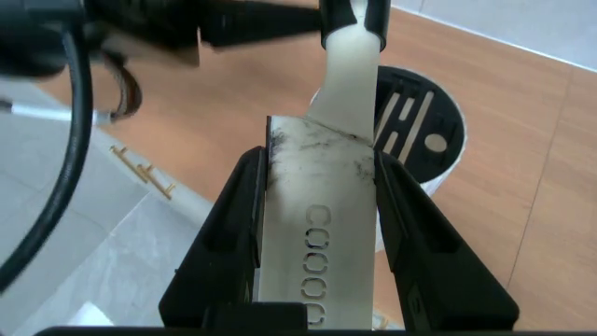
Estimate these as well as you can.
Along the viewing direction, how far away is pixel <477, 15>?
Around 24.0 in
Along the viewing direction, how far away is pixel <424, 27>?
Around 26.7 in
Along the viewing direction, how far away is pixel <337, 47>?
Around 5.7 in
Along the viewing direction, how far away is pixel <341, 123>?
Around 5.4 in
Along the viewing direction, how far away is pixel <567, 38>?
Around 21.8 in
Along the viewing direction, how far away is pixel <217, 60>?
Around 26.9 in
Depth to pixel <320, 57>, please.
Around 26.5 in
